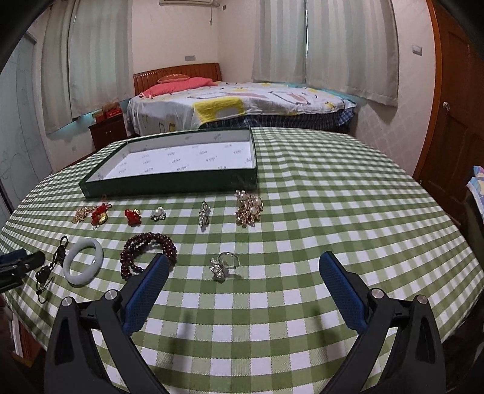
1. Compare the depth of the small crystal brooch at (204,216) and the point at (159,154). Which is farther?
The point at (159,154)
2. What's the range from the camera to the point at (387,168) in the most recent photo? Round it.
Approx. 13 in
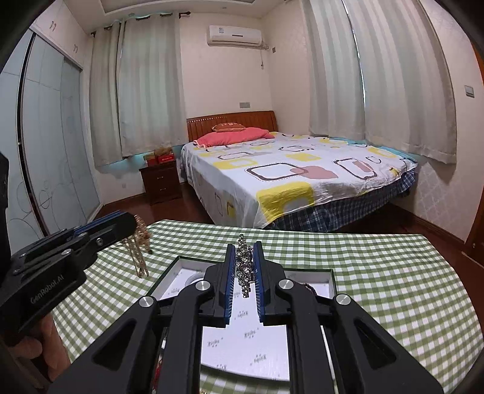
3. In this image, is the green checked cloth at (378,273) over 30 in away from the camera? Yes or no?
No
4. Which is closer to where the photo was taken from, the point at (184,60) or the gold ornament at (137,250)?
The gold ornament at (137,250)
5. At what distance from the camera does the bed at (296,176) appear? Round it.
Approx. 28 in
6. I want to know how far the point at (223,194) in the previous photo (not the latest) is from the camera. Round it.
Approx. 10 in
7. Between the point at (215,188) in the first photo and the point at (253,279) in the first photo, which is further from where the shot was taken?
The point at (215,188) in the first photo
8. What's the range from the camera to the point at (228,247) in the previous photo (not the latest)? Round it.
Approx. 7 in
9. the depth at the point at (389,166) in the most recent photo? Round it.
Approx. 37 in
